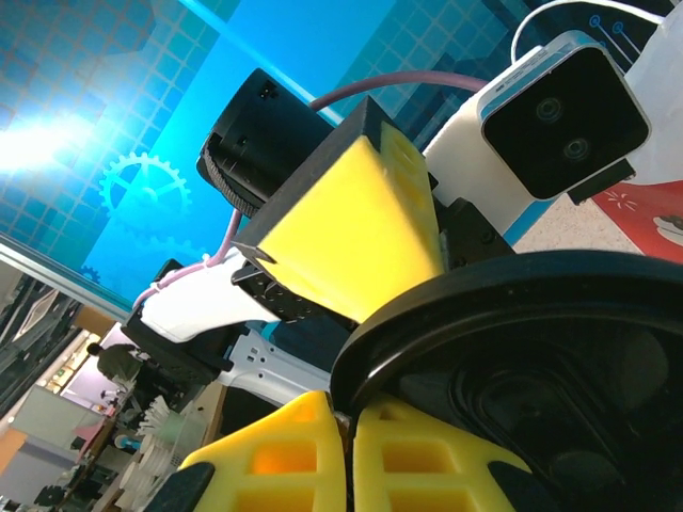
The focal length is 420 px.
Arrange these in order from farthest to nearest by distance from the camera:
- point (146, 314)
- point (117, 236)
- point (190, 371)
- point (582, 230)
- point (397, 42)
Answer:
1. point (117, 236)
2. point (397, 42)
3. point (582, 230)
4. point (190, 371)
5. point (146, 314)

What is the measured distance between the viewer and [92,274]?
30.60 inches

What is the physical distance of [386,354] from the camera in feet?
0.238

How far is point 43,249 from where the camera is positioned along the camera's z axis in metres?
0.751

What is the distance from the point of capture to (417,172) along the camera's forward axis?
0.108m

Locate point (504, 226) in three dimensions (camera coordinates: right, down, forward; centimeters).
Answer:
(6.5, -1.4, 16.8)

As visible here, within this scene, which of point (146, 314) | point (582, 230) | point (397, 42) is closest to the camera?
point (146, 314)

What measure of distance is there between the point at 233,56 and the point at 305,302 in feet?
1.770

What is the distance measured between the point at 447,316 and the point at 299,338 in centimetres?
81.3

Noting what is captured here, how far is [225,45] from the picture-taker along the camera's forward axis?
654mm

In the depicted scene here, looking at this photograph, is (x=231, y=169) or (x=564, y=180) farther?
(x=231, y=169)

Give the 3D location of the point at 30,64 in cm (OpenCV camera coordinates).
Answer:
(-48.5, -30.4, 64.1)

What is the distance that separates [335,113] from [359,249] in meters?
0.666

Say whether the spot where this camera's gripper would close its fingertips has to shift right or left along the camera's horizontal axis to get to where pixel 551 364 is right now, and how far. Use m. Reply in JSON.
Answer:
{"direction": "right", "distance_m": 0.038}

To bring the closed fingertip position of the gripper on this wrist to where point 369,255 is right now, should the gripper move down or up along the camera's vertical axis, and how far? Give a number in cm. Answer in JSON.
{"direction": "up", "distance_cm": 3.6}

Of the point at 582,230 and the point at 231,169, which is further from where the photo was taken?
the point at 582,230

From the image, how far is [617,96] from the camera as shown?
12.9 cm

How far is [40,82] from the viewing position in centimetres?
65.1

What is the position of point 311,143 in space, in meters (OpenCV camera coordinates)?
(-0.016, -0.059, 0.211)

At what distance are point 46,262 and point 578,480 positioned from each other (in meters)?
0.886

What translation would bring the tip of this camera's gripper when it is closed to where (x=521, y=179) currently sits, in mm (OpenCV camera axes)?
(64, -64, 59)

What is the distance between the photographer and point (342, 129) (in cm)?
10.9

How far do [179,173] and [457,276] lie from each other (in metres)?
0.736

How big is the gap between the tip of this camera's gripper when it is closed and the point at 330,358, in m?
0.816

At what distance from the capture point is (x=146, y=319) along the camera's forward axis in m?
0.429

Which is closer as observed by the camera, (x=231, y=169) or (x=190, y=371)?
(x=231, y=169)

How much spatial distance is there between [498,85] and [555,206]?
0.632m
